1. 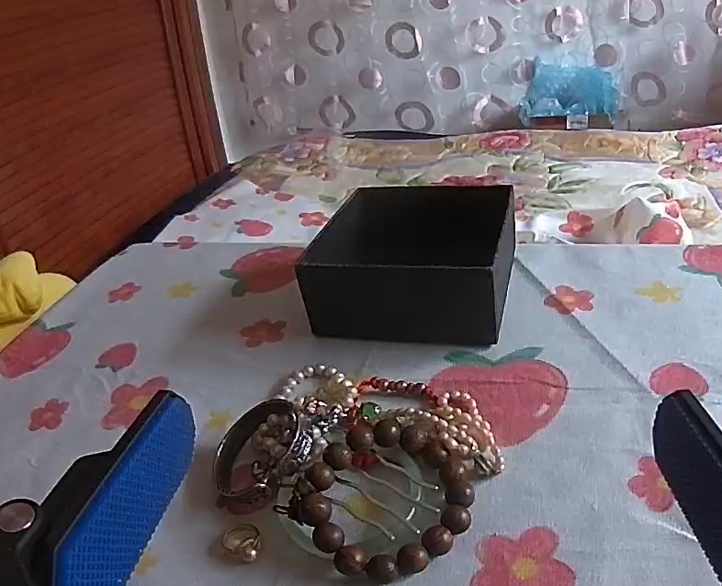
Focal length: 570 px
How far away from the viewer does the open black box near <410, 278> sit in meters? 0.336 m
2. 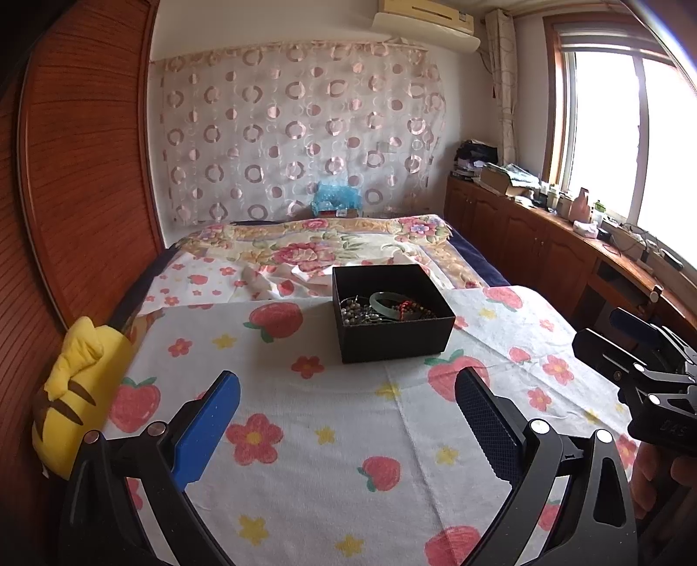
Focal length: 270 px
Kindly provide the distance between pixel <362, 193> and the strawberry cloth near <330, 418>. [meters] 2.057 m
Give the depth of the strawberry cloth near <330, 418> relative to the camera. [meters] 0.237 m
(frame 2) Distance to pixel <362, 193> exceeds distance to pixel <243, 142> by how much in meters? 0.416 m
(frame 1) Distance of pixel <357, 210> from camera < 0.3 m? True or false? false
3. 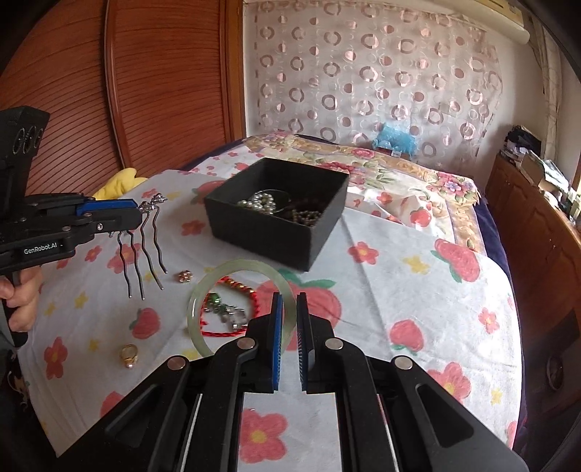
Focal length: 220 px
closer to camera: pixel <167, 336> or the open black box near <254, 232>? pixel <167, 336>
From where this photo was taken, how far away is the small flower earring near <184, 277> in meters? 0.210 m
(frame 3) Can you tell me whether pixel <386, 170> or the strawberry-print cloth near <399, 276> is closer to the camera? the strawberry-print cloth near <399, 276>
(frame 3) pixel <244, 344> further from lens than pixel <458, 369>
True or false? false
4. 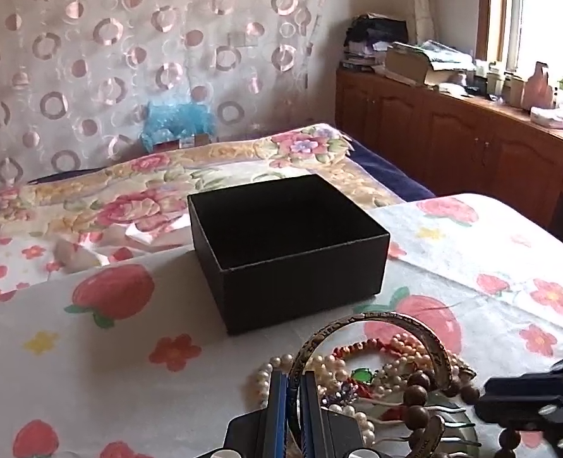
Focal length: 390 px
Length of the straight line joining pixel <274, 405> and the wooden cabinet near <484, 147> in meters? 1.600 m
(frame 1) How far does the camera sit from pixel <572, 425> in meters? 0.275 m
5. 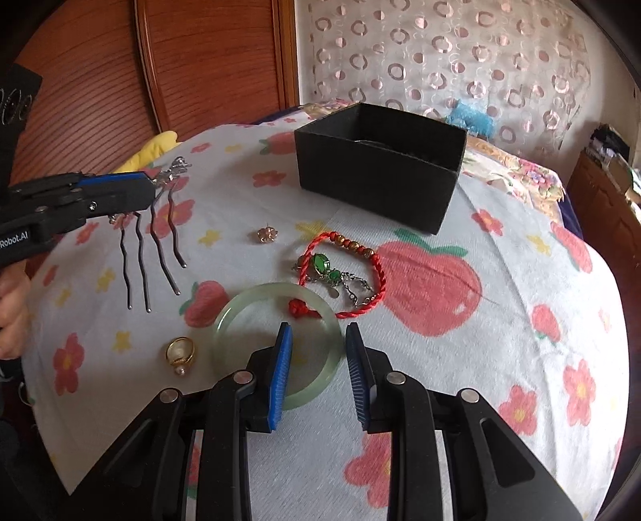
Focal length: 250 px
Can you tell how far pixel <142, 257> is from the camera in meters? 0.172 m
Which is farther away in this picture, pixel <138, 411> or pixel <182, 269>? pixel <182, 269>
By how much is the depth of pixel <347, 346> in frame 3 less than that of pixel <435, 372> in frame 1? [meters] 0.259 m
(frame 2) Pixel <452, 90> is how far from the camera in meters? 1.622 m
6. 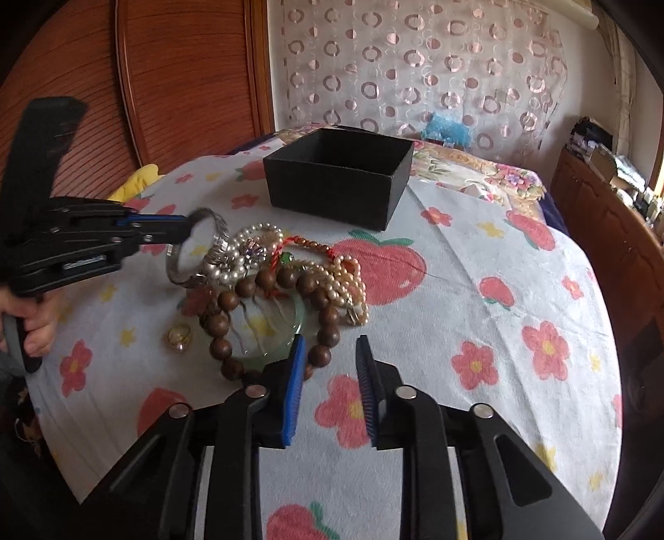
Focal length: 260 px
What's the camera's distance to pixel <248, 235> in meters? 0.231 m
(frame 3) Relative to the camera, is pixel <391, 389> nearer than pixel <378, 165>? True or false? true
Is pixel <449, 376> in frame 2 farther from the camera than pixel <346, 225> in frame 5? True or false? true
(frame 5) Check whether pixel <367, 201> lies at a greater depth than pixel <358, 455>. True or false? true
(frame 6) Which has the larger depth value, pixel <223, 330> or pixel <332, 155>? pixel <332, 155>
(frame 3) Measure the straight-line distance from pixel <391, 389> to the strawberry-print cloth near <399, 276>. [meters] 0.176 m
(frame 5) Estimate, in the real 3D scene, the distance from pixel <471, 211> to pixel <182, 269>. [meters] 0.250 m
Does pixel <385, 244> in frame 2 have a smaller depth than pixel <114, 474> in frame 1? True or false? false
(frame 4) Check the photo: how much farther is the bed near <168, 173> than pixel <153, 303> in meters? 0.973 m
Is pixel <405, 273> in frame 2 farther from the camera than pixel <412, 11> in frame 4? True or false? false
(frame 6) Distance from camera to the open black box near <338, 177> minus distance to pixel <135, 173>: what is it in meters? -0.277 m
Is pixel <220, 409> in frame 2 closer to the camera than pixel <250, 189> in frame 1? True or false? true
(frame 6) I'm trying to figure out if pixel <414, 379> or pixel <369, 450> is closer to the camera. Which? pixel <369, 450>
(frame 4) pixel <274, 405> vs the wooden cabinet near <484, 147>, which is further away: the wooden cabinet near <484, 147>
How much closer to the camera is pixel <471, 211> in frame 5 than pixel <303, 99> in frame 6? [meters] 1.597 m
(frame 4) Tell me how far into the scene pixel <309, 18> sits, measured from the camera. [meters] 1.997 m
